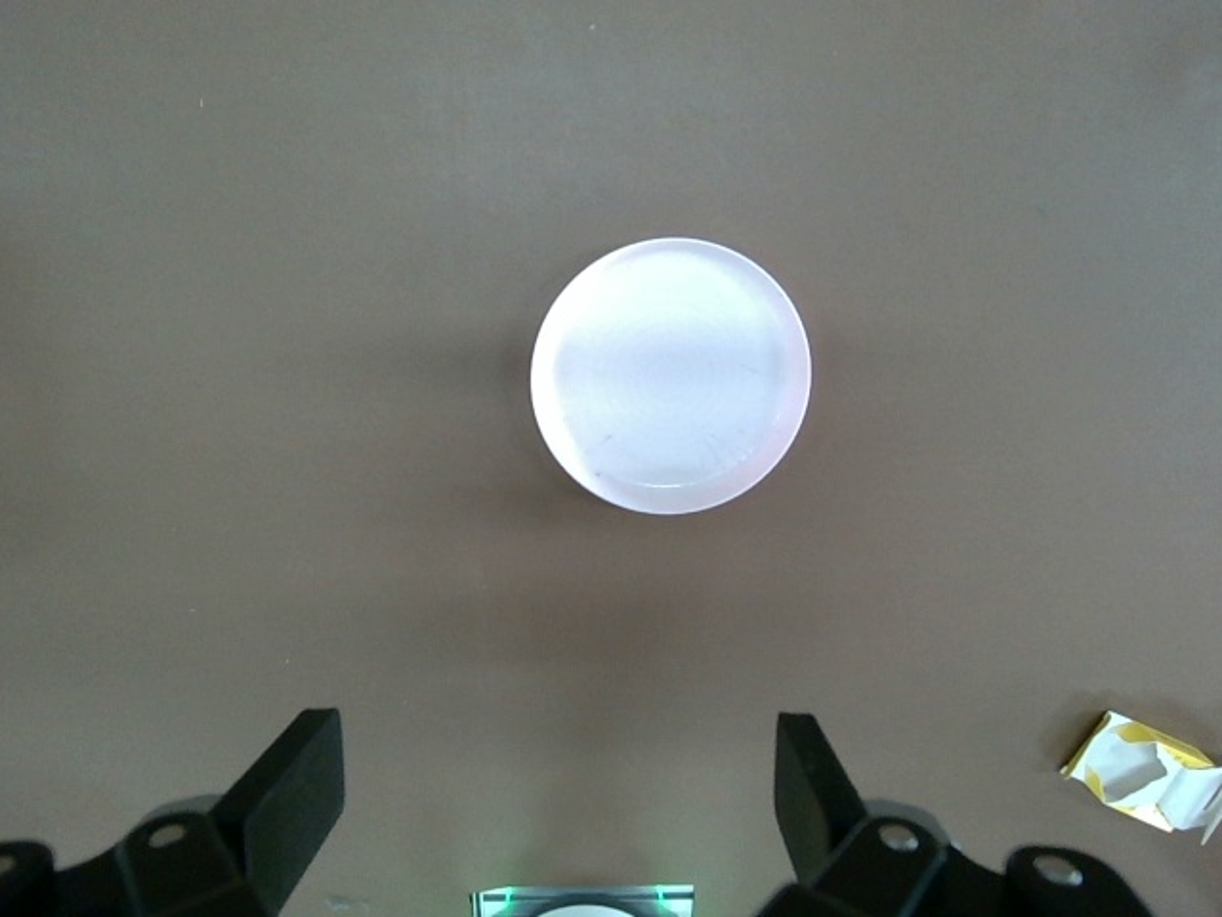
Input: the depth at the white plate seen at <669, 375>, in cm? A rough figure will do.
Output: Around 50 cm.
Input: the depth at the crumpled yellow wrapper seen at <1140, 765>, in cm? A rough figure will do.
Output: Around 60 cm.
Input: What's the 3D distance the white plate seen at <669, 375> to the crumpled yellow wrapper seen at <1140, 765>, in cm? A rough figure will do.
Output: About 51 cm apart.
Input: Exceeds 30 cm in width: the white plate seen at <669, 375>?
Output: nope
